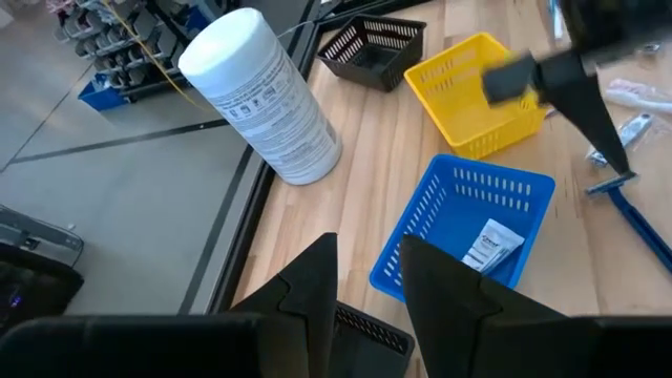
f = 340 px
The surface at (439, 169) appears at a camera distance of 35.7 cm.
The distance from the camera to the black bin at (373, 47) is 59.7 cm.
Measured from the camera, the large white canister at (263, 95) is 36.5 cm away.
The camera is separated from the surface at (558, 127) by 37.6 cm.
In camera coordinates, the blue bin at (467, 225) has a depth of 35.6 cm.
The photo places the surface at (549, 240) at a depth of 31.9 cm.
